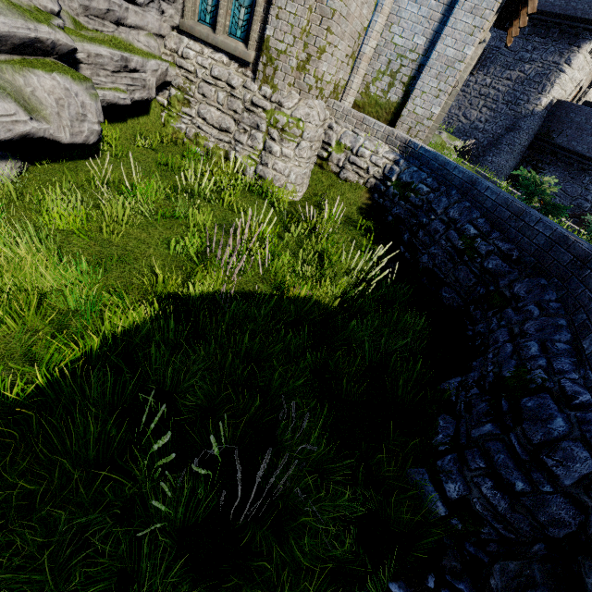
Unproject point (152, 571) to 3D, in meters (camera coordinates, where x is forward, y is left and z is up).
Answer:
(2.27, 1.10, -2.11)

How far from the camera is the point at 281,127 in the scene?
8016 millimetres

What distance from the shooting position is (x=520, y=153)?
78.6ft

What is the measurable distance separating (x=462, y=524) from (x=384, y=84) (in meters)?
11.2

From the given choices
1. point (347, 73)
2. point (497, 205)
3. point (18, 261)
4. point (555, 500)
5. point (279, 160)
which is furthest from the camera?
point (347, 73)

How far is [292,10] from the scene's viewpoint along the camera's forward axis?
6.89 m

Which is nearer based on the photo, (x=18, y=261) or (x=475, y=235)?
(x=18, y=261)

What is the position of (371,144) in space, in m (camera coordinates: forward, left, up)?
(8.52, -2.17, 4.35)

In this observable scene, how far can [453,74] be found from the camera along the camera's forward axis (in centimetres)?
855

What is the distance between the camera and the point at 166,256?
5.12m

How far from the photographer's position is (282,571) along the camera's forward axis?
8.30 feet

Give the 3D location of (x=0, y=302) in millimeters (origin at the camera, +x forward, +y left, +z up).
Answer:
(3469, 3463, -70)

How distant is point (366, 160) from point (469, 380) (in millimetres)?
6764

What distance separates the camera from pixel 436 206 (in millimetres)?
6988

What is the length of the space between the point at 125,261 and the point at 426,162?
7.56 m

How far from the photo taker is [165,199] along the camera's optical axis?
6.46 m

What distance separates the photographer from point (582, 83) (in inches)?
893

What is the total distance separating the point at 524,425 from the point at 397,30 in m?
10.9

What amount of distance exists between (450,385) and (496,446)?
128 centimetres

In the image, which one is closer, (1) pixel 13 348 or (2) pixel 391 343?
(1) pixel 13 348

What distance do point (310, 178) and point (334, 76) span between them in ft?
9.28

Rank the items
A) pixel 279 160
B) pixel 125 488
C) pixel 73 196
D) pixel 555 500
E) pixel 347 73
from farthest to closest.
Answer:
pixel 347 73, pixel 279 160, pixel 73 196, pixel 555 500, pixel 125 488

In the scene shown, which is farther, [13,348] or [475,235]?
[475,235]
